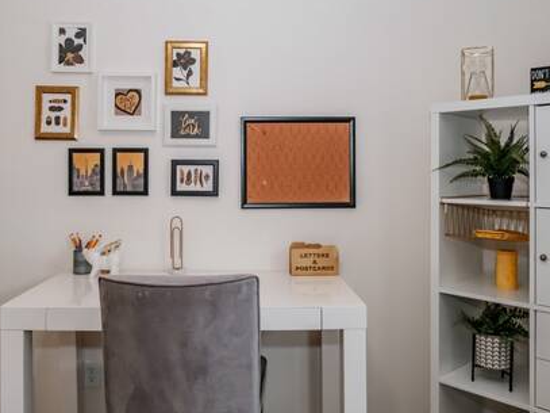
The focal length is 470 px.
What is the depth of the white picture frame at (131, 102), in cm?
225.8
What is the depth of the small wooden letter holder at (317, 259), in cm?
216.6
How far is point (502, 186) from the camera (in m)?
1.913
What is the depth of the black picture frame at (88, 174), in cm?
224.8
